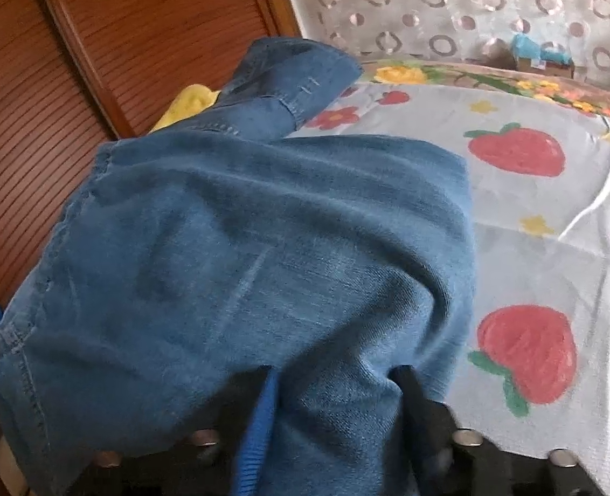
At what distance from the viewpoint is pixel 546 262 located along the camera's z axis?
13.5 centimetres

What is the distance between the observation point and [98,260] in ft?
0.51

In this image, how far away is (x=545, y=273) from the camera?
13.2 cm

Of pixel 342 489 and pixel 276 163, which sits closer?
pixel 342 489

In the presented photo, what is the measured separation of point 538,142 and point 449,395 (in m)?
0.21

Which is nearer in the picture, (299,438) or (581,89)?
(299,438)

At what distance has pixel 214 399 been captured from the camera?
4.01 inches

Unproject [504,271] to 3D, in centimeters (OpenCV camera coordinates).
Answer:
(9.7, 0.9, 14.1)

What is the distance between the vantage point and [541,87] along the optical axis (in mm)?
824

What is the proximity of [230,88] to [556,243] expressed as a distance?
0.41 metres

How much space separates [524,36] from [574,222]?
183.1 cm

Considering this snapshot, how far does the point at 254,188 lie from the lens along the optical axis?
0.15 m

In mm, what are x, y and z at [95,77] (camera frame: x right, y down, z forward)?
(-510, -427, 607)

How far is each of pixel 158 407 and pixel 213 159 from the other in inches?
4.98

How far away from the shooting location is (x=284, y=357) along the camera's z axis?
4.20 inches

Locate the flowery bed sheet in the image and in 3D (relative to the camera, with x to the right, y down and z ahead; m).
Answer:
(586,235), at (0.155, -0.013, 0.136)

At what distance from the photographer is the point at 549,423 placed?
87 mm

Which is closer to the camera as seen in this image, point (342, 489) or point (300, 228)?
point (342, 489)
